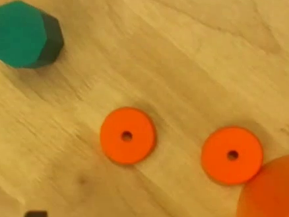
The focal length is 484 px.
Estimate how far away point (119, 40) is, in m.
0.317
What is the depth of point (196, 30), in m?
0.304
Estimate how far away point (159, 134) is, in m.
0.322
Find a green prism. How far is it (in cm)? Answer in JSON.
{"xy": [17, 34], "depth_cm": 29.2}
